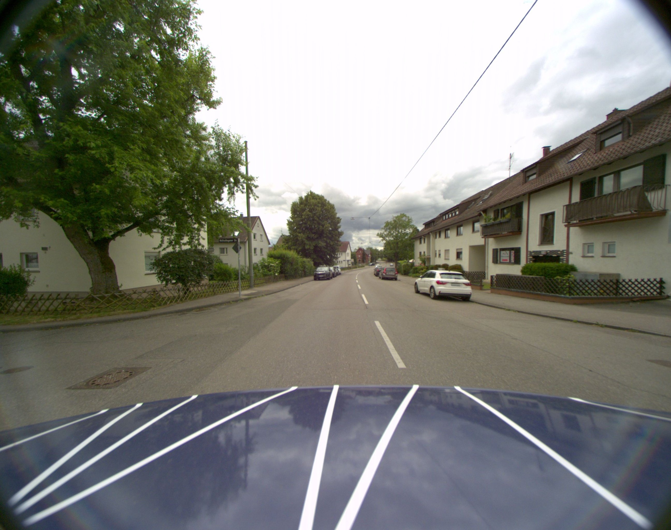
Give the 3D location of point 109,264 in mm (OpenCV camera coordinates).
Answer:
(-9516, -127, 9875)

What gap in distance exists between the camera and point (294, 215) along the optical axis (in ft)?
145

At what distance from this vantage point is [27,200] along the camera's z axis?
24.2 ft

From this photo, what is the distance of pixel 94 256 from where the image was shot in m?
9.41

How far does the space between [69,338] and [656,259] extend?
19668mm

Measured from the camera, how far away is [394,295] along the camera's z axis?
10307 mm

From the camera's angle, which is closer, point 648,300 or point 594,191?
point 648,300

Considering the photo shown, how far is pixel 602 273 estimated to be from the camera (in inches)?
417

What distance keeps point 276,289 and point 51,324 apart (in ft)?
32.9

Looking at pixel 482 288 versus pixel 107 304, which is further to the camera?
pixel 482 288

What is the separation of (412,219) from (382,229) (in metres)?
6.63

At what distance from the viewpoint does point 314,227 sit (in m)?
48.6

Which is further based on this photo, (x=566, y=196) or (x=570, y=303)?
(x=566, y=196)

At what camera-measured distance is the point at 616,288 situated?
30.1 feet

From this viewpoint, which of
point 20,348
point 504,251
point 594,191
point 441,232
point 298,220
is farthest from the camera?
point 298,220

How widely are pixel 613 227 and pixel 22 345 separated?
20.9 metres

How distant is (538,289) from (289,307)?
11.1 m

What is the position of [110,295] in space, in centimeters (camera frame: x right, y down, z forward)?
(-933, 116, 971)

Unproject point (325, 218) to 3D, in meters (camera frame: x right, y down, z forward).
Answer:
(-2.15, -9.11, 43.69)

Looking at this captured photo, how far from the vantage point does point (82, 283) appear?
12729 millimetres

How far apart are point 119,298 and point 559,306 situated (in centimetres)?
1720

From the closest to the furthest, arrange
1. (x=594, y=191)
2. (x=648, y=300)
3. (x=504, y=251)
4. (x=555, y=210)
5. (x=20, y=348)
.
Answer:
(x=20, y=348) → (x=648, y=300) → (x=594, y=191) → (x=555, y=210) → (x=504, y=251)

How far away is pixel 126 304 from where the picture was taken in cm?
972
